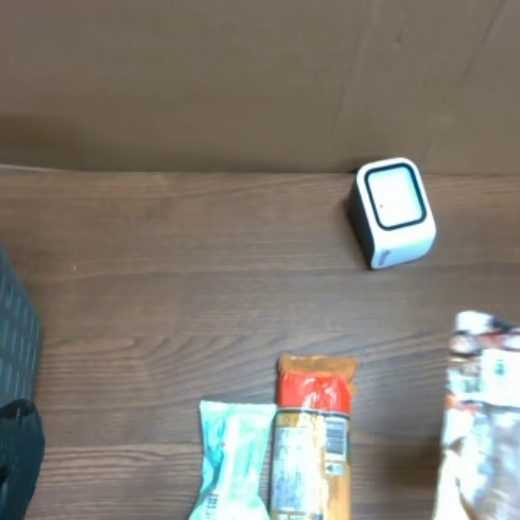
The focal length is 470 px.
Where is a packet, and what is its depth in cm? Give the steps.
Pixel: (312, 462)
Opposite edges: (274, 436), (348, 439)
Apparent span = sqrt((348 - 274)^2 + (439 - 436)^2) = 74 px
Actual span ≈ 8.1 cm
Distance from the camera = focal length * actual span / apparent span = 470 * 8.1 / 74 = 51.4 cm
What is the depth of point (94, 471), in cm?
49.8
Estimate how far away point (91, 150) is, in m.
0.665
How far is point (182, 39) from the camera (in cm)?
51.6
